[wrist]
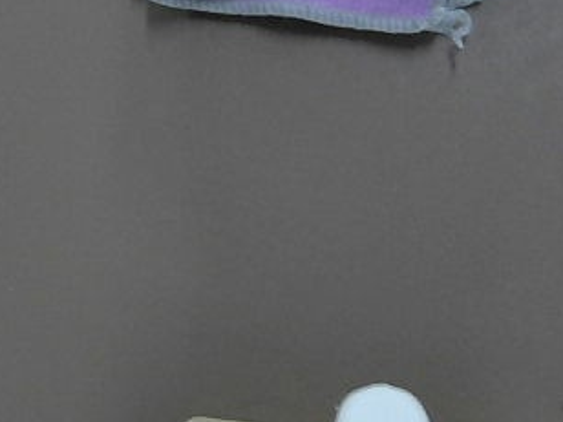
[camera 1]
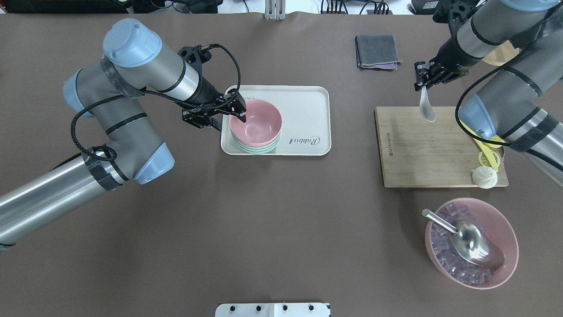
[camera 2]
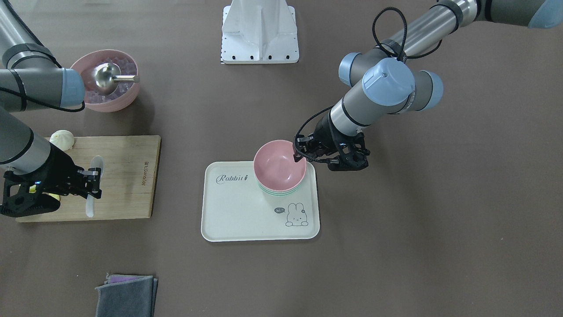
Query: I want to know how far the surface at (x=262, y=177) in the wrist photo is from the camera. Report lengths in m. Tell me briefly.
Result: About 0.297 m.
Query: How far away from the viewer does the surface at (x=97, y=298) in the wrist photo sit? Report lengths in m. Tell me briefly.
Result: Approximately 0.303 m.
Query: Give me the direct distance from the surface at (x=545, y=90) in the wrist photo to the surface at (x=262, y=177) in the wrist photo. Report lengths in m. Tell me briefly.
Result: approx 0.102 m
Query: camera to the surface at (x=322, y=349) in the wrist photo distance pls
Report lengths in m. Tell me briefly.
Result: I'd estimate 0.288 m.
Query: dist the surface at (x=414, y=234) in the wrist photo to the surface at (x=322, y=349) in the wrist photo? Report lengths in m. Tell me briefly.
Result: Approximately 0.050 m.
